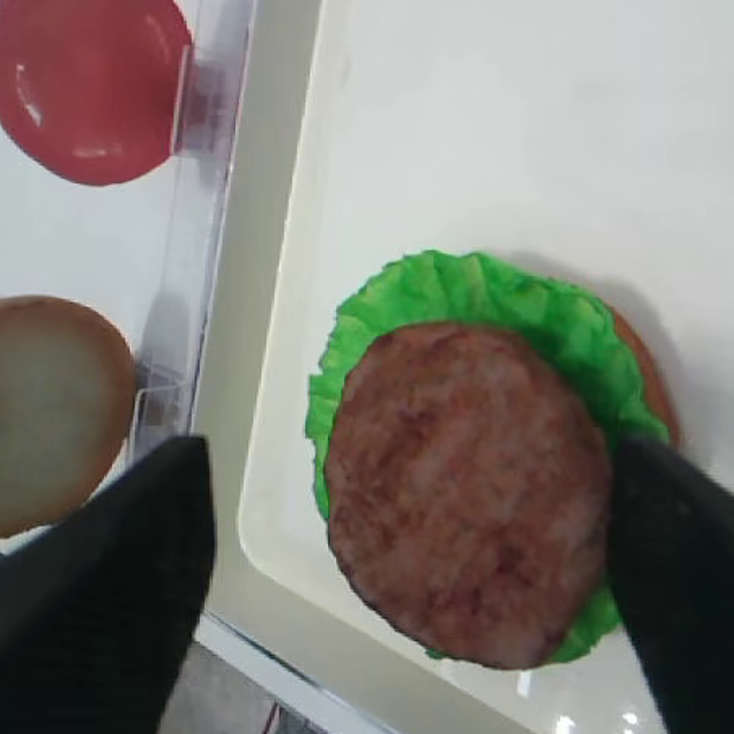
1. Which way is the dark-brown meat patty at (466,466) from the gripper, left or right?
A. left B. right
B
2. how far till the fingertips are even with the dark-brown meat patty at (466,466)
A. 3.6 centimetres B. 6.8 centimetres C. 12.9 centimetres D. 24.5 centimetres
B
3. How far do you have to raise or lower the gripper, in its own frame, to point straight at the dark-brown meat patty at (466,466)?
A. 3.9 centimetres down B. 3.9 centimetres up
A
